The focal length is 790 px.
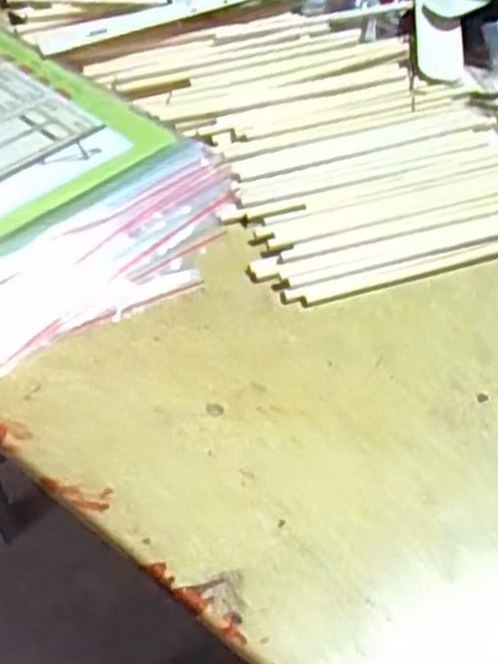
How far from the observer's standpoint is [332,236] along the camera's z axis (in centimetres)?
39.3

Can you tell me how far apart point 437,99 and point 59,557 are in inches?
30.04

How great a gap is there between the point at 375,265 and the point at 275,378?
84 millimetres

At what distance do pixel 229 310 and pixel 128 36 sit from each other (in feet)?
0.66

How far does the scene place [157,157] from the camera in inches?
16.04

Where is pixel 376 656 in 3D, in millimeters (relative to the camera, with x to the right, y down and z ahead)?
(43, 109, 254)

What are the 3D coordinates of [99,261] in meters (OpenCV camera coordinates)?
(-0.067, -0.031, 0.366)

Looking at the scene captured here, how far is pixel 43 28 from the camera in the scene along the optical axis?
0.50 m

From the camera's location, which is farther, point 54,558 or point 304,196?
point 54,558

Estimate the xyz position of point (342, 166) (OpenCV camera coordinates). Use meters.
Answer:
(0.050, -0.087, 0.429)

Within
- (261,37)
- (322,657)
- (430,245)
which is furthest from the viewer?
(261,37)

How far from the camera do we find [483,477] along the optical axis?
0.31 m

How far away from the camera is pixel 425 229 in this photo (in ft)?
1.31

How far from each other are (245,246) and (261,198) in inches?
1.27

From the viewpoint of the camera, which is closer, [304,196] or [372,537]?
[372,537]

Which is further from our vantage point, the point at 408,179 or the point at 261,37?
the point at 261,37

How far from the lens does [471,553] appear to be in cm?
28.3

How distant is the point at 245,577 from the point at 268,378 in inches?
3.67

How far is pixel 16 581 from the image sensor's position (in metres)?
1.00

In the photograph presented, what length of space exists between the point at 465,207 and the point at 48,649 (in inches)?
33.02

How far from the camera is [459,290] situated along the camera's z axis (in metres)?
0.38

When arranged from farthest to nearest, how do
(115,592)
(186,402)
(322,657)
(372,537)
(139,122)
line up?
(115,592) > (139,122) > (186,402) > (372,537) > (322,657)

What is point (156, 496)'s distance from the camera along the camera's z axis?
296 mm
